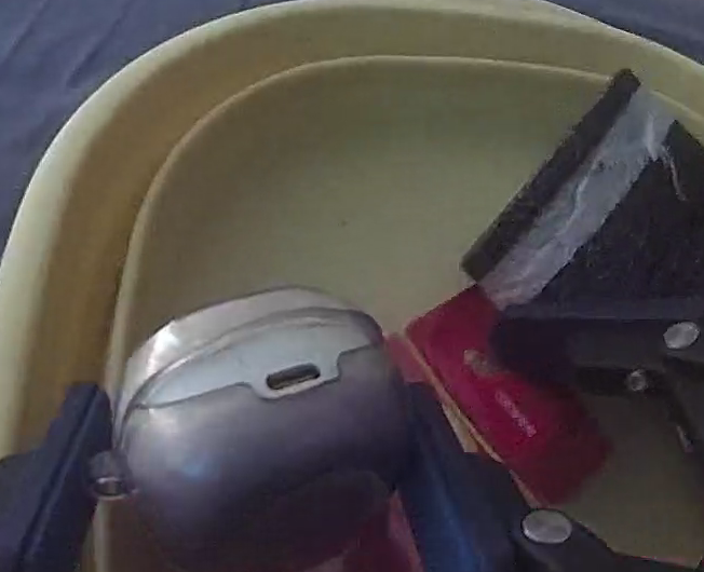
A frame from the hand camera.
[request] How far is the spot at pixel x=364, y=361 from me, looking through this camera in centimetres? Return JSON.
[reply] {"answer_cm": 10.4}
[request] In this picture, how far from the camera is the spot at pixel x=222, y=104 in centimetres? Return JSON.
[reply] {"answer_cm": 16.7}
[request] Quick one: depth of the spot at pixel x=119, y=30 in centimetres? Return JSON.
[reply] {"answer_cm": 22.5}
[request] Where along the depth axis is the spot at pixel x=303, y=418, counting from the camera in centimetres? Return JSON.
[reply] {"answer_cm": 9.6}
